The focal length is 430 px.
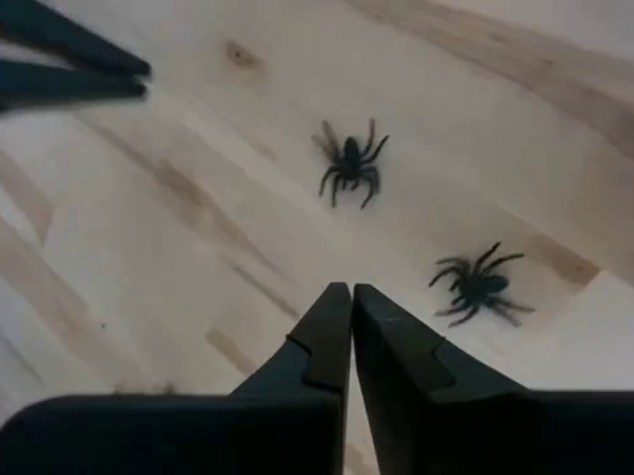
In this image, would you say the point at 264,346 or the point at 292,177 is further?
the point at 264,346

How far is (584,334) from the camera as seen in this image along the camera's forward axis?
0.136 metres

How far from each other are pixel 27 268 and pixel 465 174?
0.279m

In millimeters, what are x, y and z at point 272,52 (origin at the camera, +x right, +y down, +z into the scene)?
(-18, -74, 171)

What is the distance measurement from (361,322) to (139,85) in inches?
3.76

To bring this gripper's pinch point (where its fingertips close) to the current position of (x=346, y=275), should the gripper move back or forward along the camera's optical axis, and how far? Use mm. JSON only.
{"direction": "forward", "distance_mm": 63}

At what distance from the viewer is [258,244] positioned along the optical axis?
190mm

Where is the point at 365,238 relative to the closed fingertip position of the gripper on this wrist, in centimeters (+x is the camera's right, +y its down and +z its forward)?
(0.8, -1.8, 5.7)

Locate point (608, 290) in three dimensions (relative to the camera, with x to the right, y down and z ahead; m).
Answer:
(0.090, 0.016, 0.131)

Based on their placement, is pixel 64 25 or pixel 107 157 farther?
pixel 107 157

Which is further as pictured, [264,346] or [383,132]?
[264,346]

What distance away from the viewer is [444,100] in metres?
0.144

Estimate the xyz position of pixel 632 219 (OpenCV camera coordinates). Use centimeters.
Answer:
(9.3, -0.5, 12.5)

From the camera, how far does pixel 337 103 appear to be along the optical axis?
0.162 m

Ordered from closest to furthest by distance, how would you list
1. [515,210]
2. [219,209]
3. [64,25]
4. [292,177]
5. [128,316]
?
[64,25]
[515,210]
[292,177]
[219,209]
[128,316]

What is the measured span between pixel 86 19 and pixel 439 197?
7.79 inches

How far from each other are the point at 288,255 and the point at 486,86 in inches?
3.89

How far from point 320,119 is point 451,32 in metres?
0.055

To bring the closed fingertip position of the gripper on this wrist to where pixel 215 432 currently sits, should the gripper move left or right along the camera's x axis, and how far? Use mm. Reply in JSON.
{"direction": "left", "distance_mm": 19}

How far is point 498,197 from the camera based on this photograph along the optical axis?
14.1 centimetres

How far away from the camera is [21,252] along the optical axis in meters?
0.281

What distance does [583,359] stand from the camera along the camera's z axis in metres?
0.138

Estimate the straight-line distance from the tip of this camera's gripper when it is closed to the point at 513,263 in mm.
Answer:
65

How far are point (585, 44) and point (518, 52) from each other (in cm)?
1.8

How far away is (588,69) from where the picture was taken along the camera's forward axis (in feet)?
0.406

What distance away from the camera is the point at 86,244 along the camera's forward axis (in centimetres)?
24.7

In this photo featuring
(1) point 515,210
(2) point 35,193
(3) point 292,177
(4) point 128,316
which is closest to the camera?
(1) point 515,210
